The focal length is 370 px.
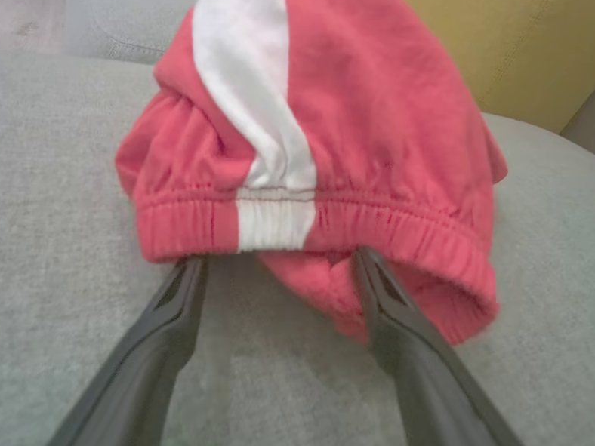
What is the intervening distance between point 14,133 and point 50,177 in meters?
0.035

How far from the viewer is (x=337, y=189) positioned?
0.336 feet

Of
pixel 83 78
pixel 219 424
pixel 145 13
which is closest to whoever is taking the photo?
pixel 219 424

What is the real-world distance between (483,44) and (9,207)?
70.8 centimetres

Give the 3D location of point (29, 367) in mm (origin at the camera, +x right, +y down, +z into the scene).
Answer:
(-65, 35, 85)

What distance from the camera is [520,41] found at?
58.8cm

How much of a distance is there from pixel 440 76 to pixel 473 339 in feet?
0.310

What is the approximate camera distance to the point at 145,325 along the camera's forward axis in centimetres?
7.5

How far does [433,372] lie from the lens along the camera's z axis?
0.223ft

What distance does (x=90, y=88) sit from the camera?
198 mm

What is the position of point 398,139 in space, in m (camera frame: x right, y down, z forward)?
(0.027, -0.023, 0.102)

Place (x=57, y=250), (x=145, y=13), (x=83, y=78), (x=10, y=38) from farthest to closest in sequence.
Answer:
(x=10, y=38) → (x=145, y=13) → (x=83, y=78) → (x=57, y=250)

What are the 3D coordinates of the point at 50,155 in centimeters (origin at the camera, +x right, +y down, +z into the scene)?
(-9.9, -2.7, 14.2)

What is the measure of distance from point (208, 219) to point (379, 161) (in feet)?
0.162

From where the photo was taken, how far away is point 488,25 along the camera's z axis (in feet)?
2.000

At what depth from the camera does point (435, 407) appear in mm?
63

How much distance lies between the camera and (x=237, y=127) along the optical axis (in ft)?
0.328

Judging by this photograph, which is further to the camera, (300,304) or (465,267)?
(300,304)

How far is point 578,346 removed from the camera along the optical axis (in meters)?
0.156

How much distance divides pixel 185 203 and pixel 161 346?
0.129 feet

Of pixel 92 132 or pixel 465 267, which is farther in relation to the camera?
pixel 92 132

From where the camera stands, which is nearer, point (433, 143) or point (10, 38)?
point (433, 143)

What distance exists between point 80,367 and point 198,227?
4.6 cm
